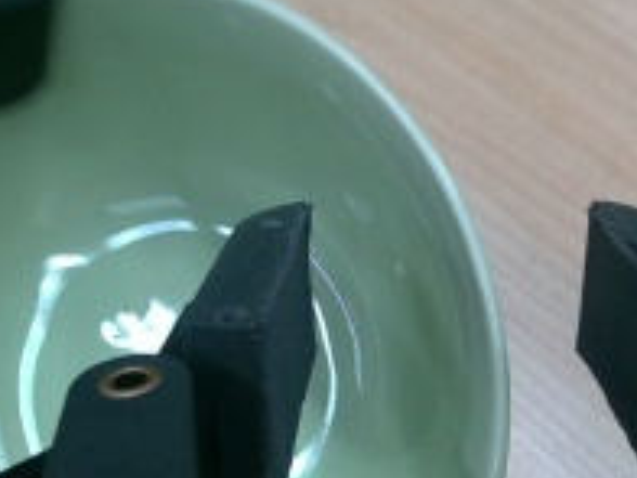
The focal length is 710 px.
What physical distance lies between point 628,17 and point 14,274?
25.3 cm

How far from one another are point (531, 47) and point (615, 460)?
0.166m

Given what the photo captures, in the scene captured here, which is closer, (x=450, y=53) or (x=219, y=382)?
(x=219, y=382)

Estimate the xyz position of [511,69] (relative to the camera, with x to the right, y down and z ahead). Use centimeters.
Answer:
(7.7, -6.7, 27.2)

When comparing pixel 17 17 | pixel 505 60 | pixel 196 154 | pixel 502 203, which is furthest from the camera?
pixel 505 60

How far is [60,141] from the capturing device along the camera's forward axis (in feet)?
0.440

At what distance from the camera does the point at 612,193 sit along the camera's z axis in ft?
0.764

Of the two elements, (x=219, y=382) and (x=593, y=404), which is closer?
(x=219, y=382)

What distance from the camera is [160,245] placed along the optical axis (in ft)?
0.505

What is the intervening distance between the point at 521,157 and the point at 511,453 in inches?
4.17

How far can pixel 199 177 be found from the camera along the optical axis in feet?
0.466

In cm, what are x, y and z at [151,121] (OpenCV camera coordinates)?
(-3.0, -2.1, 13.2)

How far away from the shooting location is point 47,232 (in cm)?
14.8

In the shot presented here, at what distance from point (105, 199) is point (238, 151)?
3.1 cm

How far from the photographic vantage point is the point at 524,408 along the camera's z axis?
196 mm

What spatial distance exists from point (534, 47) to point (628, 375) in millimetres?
223

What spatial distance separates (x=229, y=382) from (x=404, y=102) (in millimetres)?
214

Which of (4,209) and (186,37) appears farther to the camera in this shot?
(4,209)

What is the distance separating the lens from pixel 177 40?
11.5cm

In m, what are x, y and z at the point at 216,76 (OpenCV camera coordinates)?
(-0.017, -0.028, 0.122)

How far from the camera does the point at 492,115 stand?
0.260 meters

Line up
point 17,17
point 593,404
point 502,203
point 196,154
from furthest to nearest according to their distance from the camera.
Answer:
point 502,203 > point 593,404 > point 196,154 > point 17,17

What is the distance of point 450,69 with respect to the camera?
27.5 centimetres
